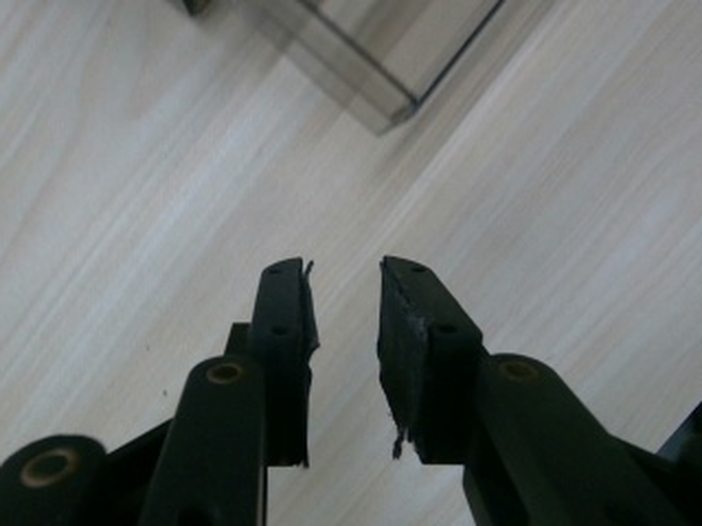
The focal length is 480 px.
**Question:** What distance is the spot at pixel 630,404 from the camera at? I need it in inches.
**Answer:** 7.8in

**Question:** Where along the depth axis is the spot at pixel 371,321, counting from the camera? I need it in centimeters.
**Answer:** 18.6cm

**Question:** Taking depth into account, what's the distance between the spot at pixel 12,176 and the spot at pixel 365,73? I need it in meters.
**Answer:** 0.141m

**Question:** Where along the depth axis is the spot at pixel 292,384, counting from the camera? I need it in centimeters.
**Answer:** 7.4cm

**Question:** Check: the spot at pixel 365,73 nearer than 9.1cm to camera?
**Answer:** no

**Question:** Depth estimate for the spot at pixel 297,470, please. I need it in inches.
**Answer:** 7.4in

